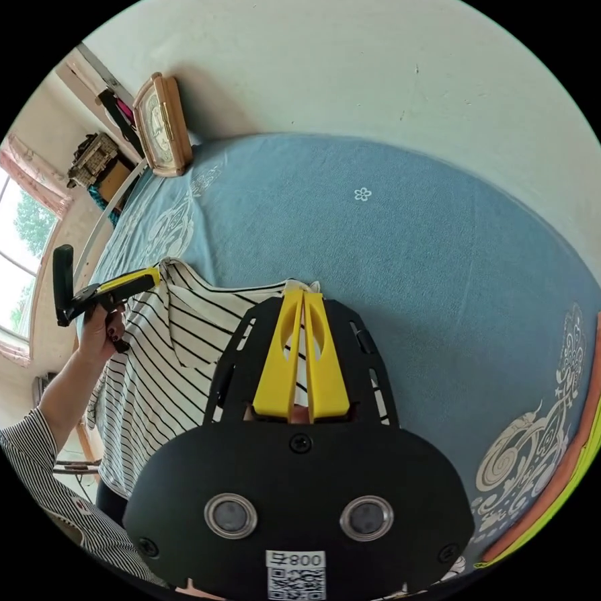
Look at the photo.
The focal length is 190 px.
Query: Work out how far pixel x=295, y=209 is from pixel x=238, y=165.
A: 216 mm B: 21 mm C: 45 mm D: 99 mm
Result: A
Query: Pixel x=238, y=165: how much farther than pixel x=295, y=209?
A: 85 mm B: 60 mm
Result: A
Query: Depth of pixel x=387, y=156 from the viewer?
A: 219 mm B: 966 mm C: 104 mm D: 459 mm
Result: A
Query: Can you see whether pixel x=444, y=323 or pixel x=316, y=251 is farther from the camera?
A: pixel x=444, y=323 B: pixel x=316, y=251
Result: B
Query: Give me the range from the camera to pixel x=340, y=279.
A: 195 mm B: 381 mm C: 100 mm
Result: A
